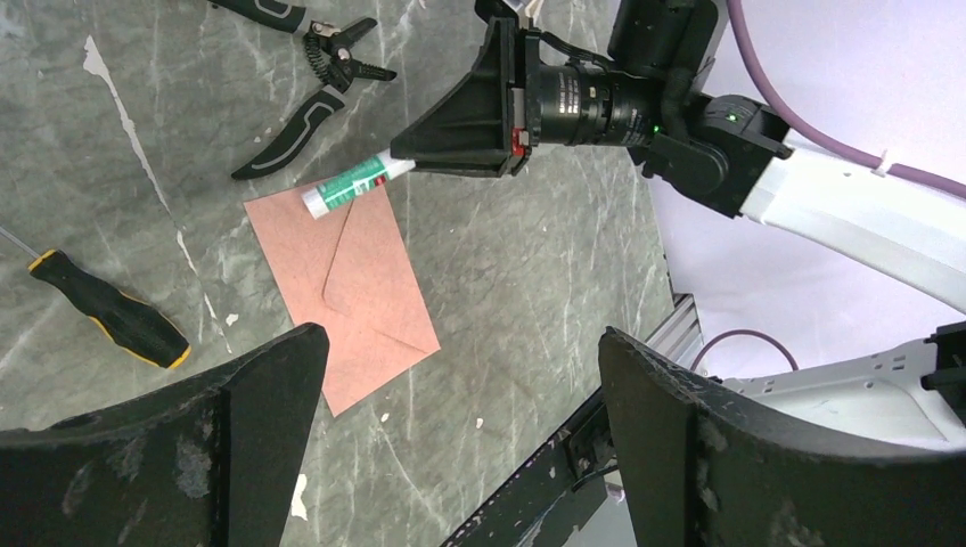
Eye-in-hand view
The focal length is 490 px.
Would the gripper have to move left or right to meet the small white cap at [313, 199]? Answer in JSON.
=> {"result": "left"}
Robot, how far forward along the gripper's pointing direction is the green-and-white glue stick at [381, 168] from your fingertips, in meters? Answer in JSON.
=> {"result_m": 0.191}
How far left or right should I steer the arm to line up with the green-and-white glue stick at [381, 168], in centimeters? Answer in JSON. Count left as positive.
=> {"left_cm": 6.5}
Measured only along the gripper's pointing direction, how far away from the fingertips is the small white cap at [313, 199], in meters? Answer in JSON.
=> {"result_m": 0.167}
